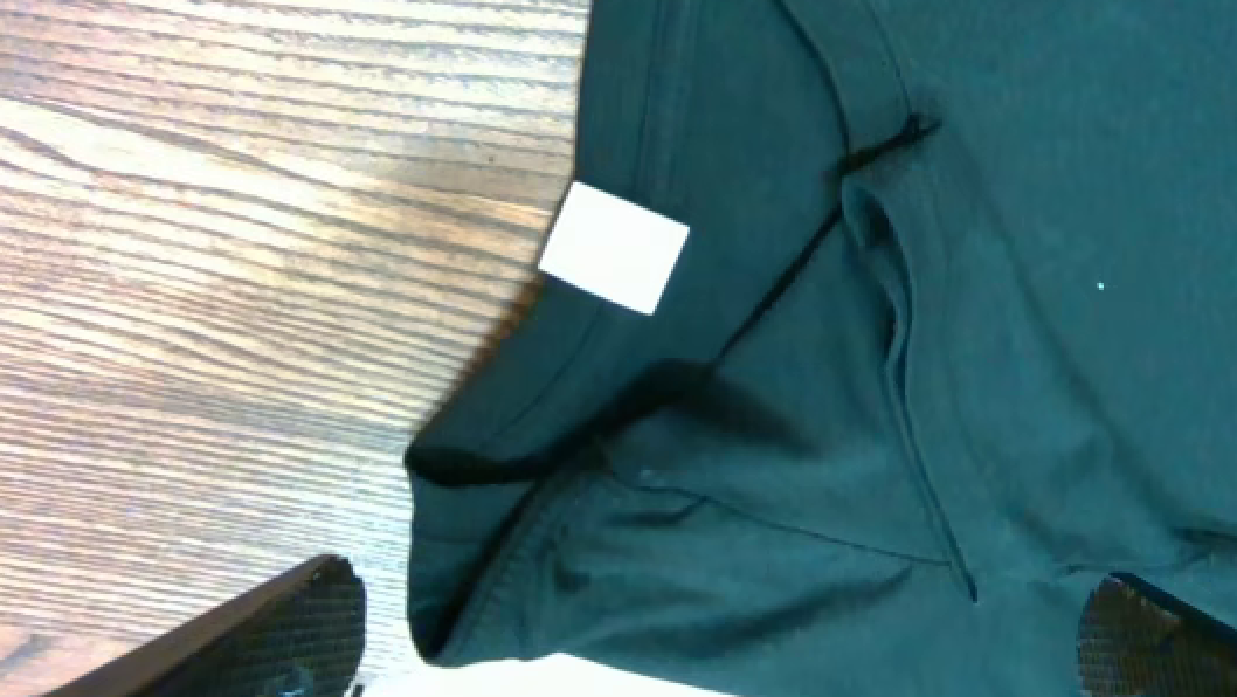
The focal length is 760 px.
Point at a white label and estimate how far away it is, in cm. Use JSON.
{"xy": [613, 246], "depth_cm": 21.6}
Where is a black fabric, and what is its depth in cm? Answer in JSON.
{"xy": [1048, 349], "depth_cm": 23.9}
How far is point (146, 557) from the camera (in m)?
0.233
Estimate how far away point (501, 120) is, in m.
0.207
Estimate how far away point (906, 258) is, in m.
0.223
